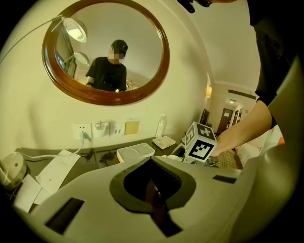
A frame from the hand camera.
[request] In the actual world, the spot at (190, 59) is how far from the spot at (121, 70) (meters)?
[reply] 0.994
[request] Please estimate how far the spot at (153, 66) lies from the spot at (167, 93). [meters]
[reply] 0.251
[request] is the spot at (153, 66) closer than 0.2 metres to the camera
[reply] No
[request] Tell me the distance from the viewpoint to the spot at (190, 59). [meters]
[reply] 0.725
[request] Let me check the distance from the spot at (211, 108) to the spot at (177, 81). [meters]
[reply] 3.420
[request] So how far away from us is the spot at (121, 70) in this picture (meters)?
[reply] 0.317
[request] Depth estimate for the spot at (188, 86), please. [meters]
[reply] 0.854
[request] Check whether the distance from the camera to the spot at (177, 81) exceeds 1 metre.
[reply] No
